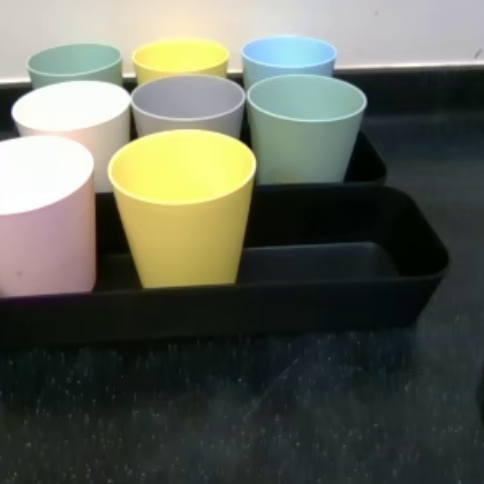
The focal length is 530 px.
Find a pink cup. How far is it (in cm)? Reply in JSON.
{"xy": [16, 191], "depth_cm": 29.0}
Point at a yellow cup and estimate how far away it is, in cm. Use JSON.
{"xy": [183, 172], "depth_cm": 30.1}
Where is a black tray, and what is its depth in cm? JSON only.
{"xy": [345, 254], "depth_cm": 34.6}
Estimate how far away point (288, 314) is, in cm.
27.9
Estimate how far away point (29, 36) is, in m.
0.47
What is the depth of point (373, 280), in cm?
26.5
